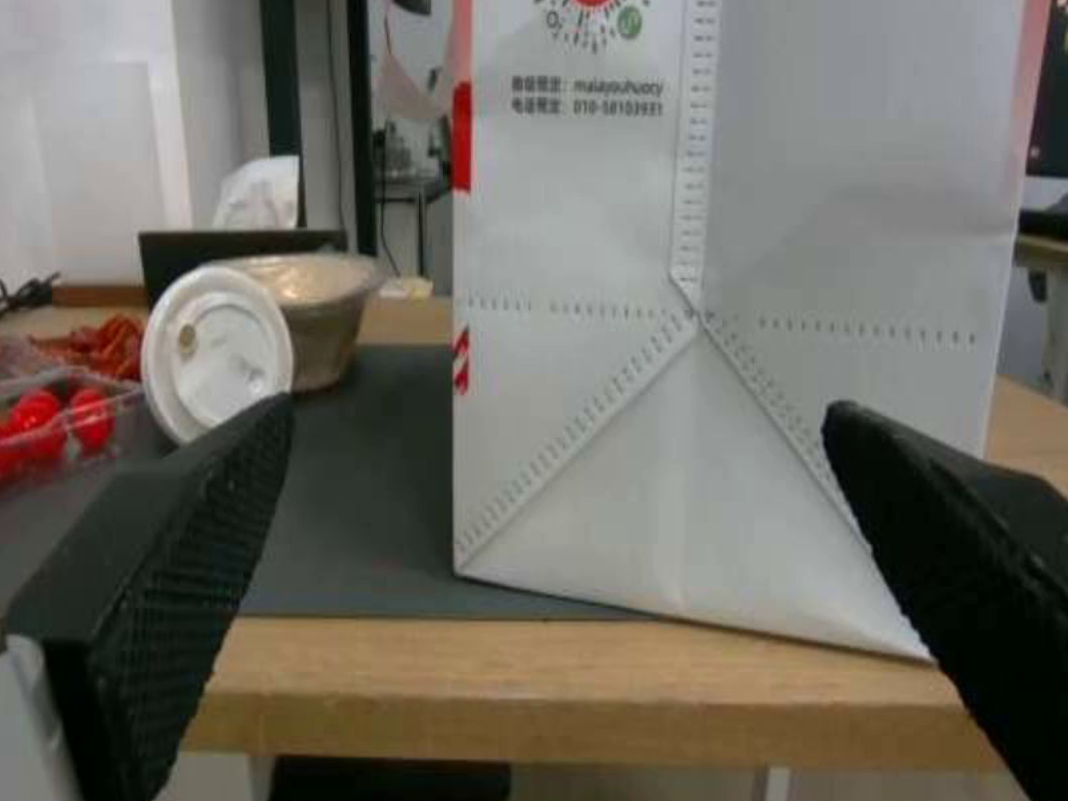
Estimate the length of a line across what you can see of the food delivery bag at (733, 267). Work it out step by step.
Actual span: about 18.4 cm
Endpoints: (453, 251), (1007, 283)
Apparent span = sqrt((1007 - 453)^2 + (283 - 251)^2) = 555 px
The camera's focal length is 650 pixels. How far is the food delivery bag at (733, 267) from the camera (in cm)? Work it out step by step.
Depth = focal length * actual span / apparent span = 650 * 18.4 / 555 = 21.5 cm
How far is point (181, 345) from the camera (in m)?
0.372
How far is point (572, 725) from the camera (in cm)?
21.2
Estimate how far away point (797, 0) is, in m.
0.201
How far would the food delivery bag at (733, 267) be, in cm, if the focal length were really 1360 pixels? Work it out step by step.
Depth = focal length * actual span / apparent span = 1360 * 18.4 / 555 = 45.1 cm
